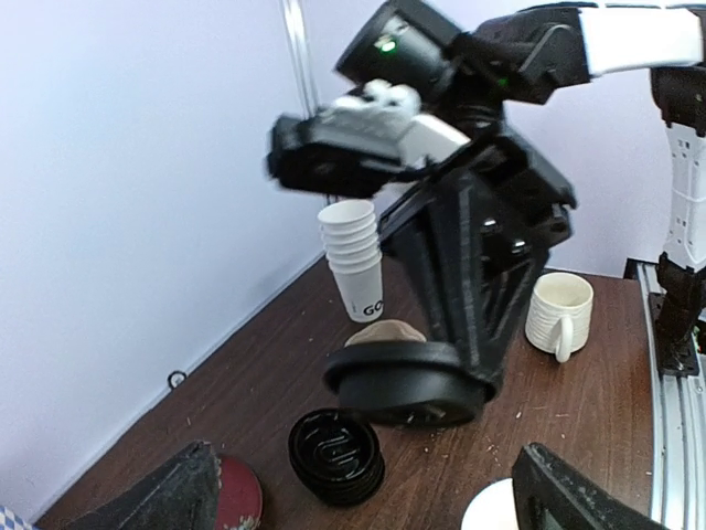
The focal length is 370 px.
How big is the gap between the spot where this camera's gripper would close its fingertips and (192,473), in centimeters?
4.7

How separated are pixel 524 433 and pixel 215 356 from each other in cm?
51.8

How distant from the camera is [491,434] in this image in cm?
40.3

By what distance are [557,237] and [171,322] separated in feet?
2.035

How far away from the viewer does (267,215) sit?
0.770m

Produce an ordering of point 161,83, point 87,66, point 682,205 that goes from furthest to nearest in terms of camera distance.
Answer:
point 161,83, point 87,66, point 682,205

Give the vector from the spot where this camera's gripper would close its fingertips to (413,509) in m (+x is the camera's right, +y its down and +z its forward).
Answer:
(0.052, 0.196, 0.248)

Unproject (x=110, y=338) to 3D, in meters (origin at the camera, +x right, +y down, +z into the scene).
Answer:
(-0.403, 0.100, 0.495)

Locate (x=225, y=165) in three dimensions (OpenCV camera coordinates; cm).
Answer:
(-26.3, -21.2, 65.6)

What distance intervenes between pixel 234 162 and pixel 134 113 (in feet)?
0.758

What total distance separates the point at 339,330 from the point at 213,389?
0.236m

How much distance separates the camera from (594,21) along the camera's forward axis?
0.597 feet

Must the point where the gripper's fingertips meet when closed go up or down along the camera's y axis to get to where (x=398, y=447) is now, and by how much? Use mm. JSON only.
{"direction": "down", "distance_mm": 154}

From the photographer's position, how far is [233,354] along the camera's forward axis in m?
0.623

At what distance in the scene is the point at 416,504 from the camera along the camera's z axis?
346mm

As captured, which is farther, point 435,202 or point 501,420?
point 501,420

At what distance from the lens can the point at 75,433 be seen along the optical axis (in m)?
0.435

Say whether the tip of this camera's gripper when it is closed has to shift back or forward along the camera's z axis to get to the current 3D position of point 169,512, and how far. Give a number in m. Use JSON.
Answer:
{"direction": "back", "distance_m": 0.027}

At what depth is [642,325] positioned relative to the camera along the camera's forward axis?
1.598ft

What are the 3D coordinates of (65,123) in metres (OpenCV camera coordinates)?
(-0.429, -0.220, 0.385)

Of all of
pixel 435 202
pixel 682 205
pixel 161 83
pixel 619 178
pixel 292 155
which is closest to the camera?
pixel 292 155

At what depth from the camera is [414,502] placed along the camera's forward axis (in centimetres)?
34.7

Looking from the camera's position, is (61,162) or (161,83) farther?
(161,83)

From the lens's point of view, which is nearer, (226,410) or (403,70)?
(403,70)

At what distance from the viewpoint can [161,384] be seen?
582 mm

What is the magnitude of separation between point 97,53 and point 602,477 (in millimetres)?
879
